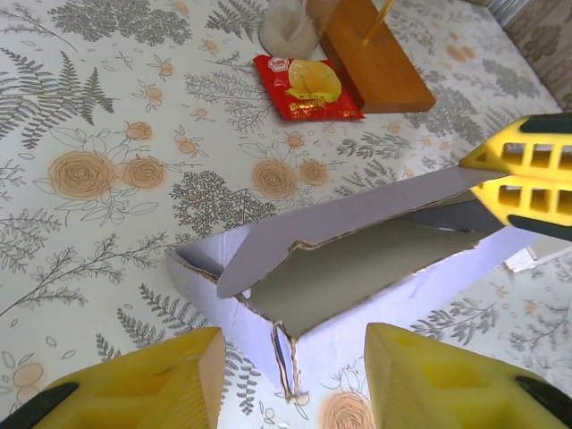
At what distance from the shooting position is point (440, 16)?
0.611 m

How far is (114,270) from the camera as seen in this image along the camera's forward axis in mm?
224

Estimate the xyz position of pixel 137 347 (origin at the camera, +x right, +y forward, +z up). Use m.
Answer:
(-0.092, 0.209, -0.080)

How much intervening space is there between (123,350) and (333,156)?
0.244m

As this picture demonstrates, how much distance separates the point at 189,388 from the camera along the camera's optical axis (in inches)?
2.56

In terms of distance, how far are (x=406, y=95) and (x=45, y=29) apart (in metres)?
0.369

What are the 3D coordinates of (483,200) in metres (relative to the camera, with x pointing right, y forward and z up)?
(0.100, 0.177, 0.007)

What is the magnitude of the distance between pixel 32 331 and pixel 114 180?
0.356 ft

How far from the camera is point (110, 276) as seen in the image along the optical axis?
0.727 feet

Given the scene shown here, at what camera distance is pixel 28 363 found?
187 millimetres

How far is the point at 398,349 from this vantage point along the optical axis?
0.245 ft

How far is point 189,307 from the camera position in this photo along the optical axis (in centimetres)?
23.1

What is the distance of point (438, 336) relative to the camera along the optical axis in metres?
0.295

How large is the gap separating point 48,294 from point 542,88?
793mm

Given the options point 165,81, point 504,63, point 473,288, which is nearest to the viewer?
point 165,81

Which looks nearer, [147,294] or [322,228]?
[322,228]

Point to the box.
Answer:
[375,269]

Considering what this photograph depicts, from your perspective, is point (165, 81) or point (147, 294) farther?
point (165, 81)
